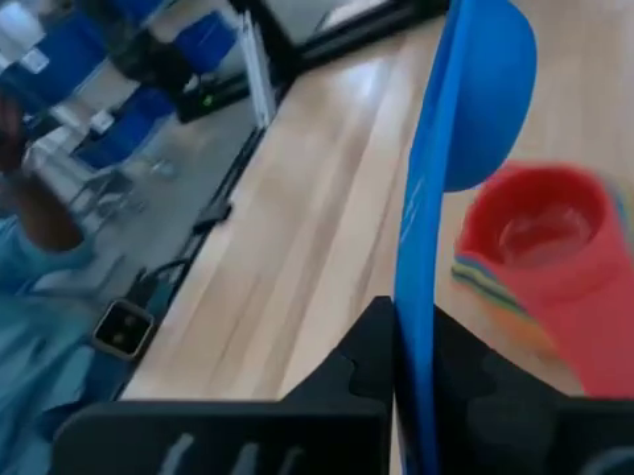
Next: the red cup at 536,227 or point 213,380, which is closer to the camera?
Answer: red cup at 536,227
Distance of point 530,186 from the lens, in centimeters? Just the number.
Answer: 18.3
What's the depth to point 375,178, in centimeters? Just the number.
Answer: 36.9
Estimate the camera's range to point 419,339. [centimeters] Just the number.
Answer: 7.5
